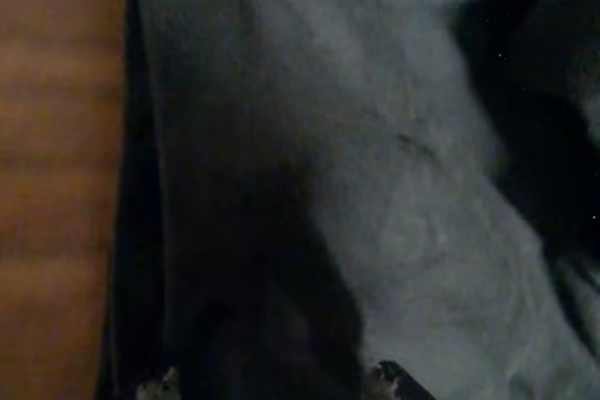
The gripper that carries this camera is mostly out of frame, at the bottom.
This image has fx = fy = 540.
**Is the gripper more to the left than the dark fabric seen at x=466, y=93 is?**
yes

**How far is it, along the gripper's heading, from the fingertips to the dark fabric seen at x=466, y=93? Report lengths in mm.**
About 46 millimetres.

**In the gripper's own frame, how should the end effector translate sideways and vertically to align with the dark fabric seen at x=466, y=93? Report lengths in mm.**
43 millimetres right, then 41 millimetres up.

